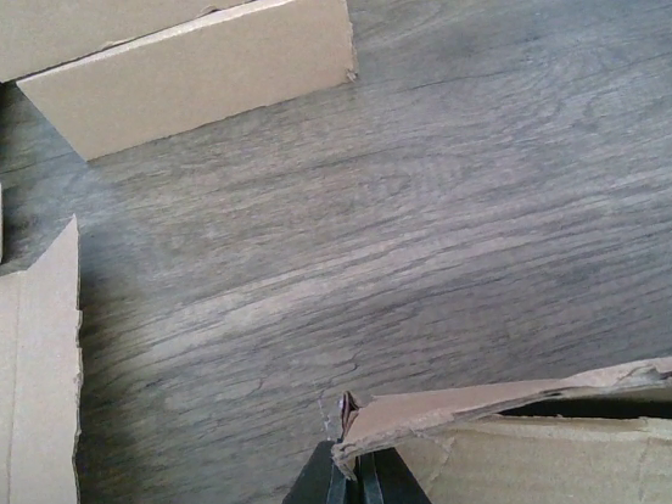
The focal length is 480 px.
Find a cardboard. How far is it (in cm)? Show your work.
Position in the image: (217, 66)
Edge pixels: (47, 117), (349, 26)
Span in pixels = √((349 − 47)² + (117 − 26)²) = 315 px
Real span ≈ 18.0 cm
Distance = focal length × real span / span in pixels = 480 × 18.0 / 315 = 27.4 cm
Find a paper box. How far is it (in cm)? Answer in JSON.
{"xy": [552, 498], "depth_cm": 15.7}
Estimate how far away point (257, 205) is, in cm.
27.0
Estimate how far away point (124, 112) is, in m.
0.28
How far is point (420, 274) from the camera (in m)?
0.24
